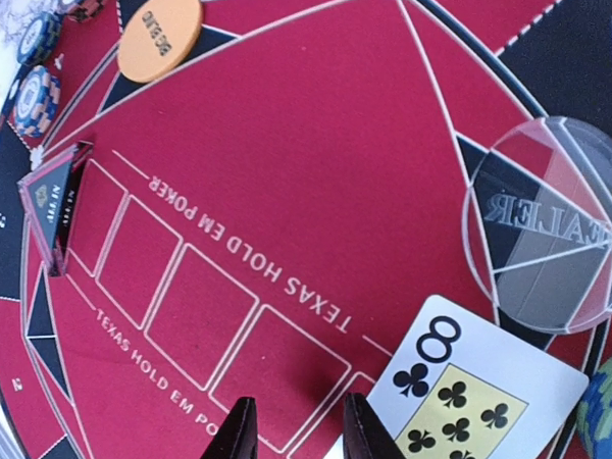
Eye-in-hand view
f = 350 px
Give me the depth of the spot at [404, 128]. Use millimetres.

101 millimetres

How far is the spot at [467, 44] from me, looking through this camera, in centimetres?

9.5 centimetres

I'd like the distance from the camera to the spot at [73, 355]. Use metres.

0.147 metres

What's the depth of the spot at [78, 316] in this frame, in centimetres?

14.6 centimetres

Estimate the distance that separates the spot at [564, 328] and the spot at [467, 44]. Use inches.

3.6 inches

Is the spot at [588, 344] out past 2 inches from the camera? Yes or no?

yes

